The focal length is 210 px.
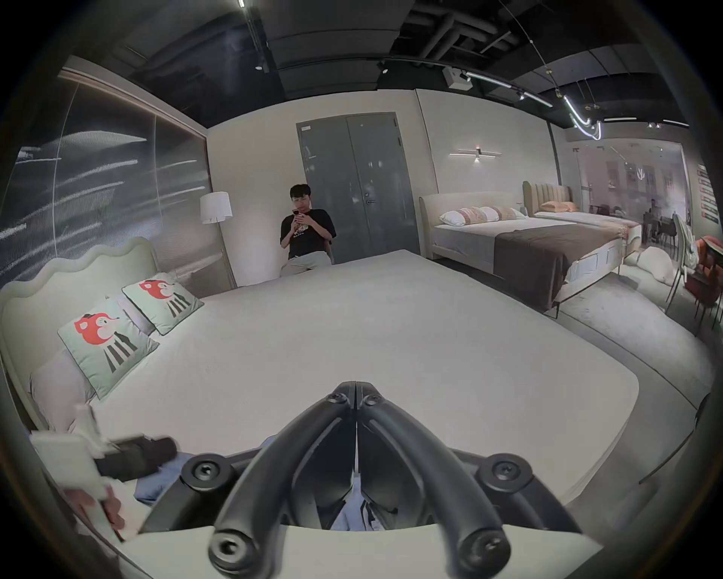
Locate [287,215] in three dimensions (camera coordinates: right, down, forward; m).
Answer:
(-1.028, -1.054, 2.749)

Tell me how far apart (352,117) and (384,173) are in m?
1.00

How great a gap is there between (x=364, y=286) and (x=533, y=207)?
4.22 m

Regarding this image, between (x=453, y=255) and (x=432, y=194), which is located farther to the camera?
(x=432, y=194)

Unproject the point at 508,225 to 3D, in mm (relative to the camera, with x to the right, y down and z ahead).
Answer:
(1697, -757, 2022)

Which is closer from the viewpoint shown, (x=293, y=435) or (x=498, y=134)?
(x=293, y=435)

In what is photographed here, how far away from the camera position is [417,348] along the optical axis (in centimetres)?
46.5

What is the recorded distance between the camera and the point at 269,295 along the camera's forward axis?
108.1 centimetres

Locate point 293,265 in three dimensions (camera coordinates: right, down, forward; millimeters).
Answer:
(-559, -205, 1701)

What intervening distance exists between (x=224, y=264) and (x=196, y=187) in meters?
1.15

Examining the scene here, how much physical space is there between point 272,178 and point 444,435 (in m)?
3.21

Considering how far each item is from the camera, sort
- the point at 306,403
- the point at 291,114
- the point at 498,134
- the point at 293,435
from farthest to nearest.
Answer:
the point at 498,134 → the point at 291,114 → the point at 306,403 → the point at 293,435

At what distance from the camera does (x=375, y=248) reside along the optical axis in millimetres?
3124

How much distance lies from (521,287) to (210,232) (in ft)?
11.45

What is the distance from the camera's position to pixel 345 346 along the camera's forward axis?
1.729ft

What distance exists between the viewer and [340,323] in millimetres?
647

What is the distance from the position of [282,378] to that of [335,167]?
115.77 inches

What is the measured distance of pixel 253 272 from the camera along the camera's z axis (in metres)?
2.88

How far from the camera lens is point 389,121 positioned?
2528 millimetres

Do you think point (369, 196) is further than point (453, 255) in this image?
Yes

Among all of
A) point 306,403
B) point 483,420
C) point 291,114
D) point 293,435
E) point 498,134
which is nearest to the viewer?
point 293,435

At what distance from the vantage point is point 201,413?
336 mm

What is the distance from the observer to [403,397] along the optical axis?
34.1 cm
